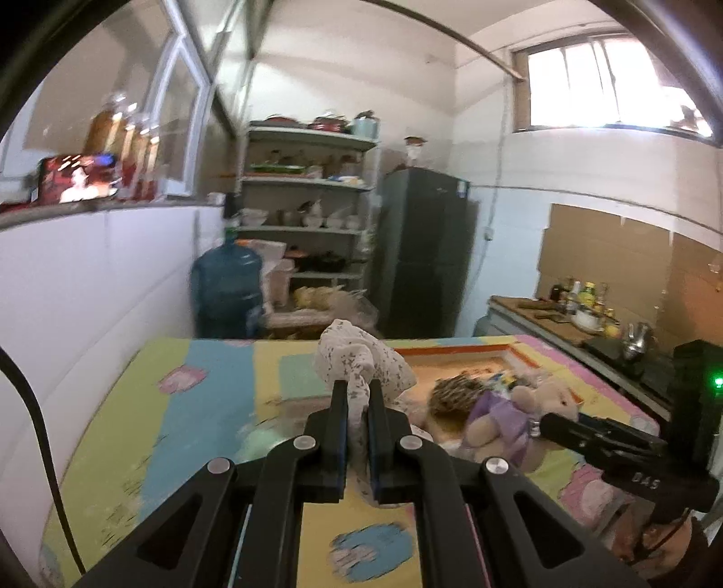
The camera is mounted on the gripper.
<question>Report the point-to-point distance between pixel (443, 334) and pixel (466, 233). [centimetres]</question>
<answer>About 92 cm.</answer>
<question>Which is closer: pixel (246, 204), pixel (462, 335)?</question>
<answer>Pixel (246, 204).</answer>
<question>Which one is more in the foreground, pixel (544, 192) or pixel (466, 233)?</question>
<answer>Pixel (544, 192).</answer>
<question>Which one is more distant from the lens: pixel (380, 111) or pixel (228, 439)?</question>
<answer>Pixel (380, 111).</answer>
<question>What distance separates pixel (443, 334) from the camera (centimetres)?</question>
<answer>About 243 cm.</answer>
